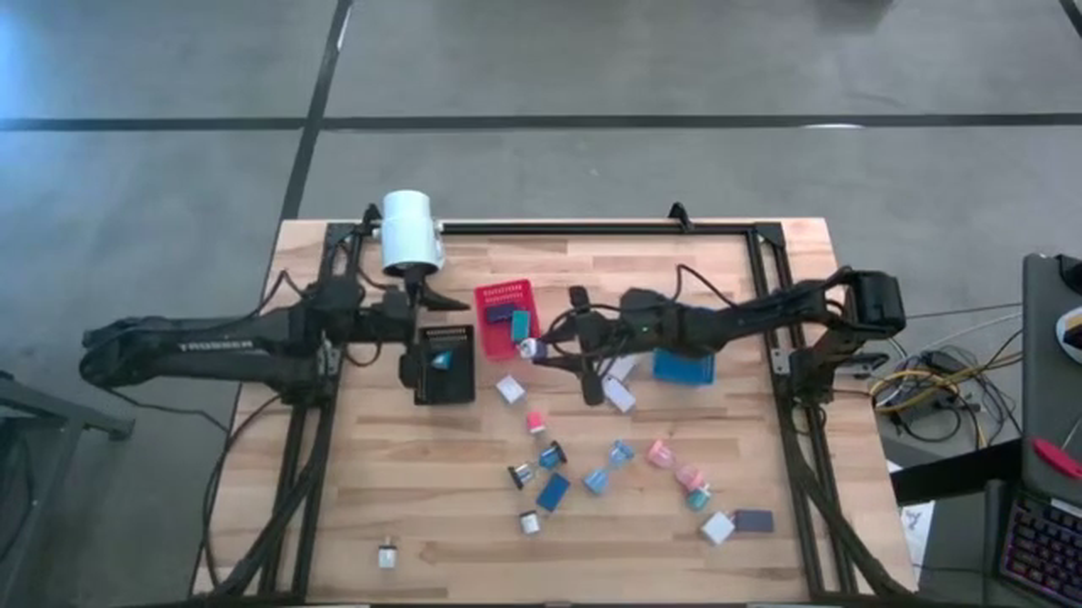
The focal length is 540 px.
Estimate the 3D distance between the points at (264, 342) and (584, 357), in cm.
46.9
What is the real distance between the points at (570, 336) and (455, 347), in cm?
19.2
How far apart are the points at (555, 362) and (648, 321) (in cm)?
17.4
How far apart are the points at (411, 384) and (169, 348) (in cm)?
32.5
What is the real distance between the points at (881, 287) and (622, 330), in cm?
34.5
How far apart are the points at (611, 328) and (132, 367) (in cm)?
67.1
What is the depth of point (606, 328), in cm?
81.8
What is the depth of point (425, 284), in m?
0.82
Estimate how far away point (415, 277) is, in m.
0.82
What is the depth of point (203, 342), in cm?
73.4
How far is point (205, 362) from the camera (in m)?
0.82
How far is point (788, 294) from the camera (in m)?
0.71
